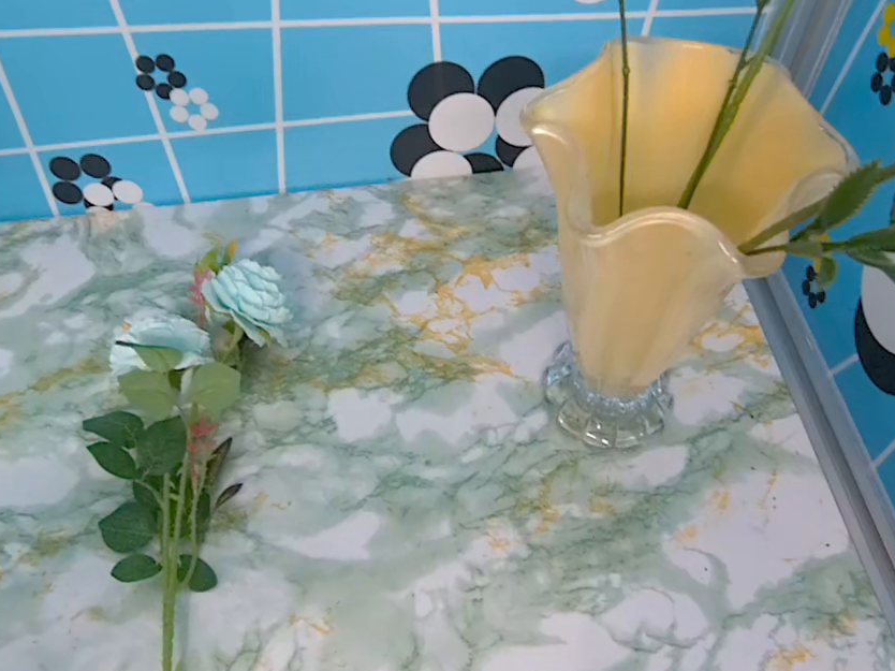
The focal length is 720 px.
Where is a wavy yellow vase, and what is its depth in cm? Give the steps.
Location: (651, 265)
Edges: (535, 146), (729, 290)
Apparent span = sqrt((729 - 535)**2 + (290 - 146)**2) = 242 px
Real span ~ 11.0 cm
Distance = focal length * real span / apparent span = 720 * 11.0 / 242 = 32.7 cm
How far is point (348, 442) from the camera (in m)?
0.514
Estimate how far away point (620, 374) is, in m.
0.446
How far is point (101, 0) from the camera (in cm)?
51.4
